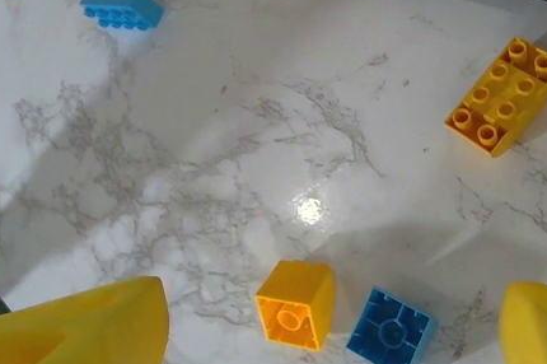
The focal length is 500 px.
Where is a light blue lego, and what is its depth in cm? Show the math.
Location: (117, 7)
Opposite edges: (81, 5), (162, 10)
Apparent size = sqrt((162 - 81)^2 + (10 - 5)^2) = 81 px
Real size: about 6.7 cm
Depth = focal length * real size / apparent size = 500 * 6.7 / 81 = 41.4 cm
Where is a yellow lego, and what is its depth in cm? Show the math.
Location: (518, 83)
Opposite edges: (470, 142), (546, 50)
Apparent size = sqrt((546 - 470)^2 + (142 - 50)^2) = 119 px
Real size: about 6.2 cm
Depth = focal length * real size / apparent size = 500 * 6.2 / 119 = 26.1 cm
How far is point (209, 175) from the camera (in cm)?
33.7
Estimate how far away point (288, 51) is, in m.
0.355
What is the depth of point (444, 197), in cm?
27.1
